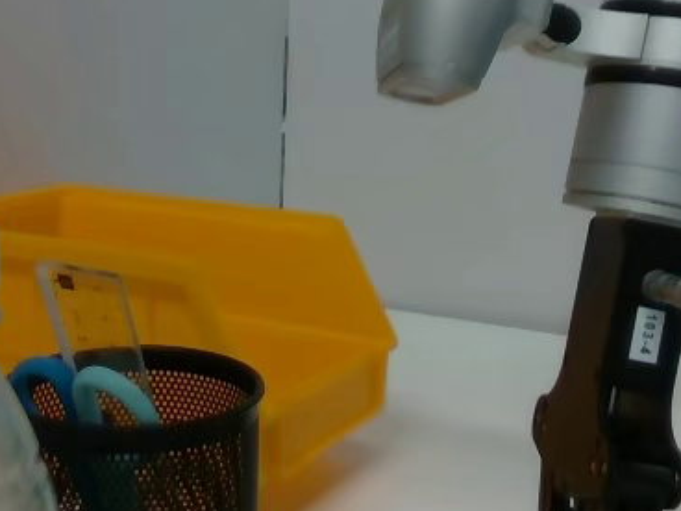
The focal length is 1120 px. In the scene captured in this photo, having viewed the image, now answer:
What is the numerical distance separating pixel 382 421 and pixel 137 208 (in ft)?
0.595

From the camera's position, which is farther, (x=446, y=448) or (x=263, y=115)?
(x=263, y=115)

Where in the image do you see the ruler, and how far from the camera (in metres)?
[97, 332], 0.320 metres

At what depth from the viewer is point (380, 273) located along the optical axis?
2.975 feet

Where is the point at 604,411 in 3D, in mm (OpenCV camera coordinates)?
(81, 48, 359)

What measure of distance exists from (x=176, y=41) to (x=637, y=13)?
1.488ft

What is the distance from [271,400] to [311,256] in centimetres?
12.6

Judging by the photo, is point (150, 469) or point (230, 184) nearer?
point (150, 469)

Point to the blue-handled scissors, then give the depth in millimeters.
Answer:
(78, 400), 325 millimeters

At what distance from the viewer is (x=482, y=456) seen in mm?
598

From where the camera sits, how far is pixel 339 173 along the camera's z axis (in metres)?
0.905

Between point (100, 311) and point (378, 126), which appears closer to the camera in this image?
point (100, 311)

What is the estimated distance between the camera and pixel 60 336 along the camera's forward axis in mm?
324

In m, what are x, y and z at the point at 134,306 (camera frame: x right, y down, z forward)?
(-0.088, 0.022, 0.480)

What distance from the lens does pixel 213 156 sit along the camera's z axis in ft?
2.686

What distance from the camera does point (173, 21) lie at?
0.747 m

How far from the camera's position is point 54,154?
65.0cm

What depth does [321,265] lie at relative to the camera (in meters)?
0.579

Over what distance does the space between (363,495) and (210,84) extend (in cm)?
36.6
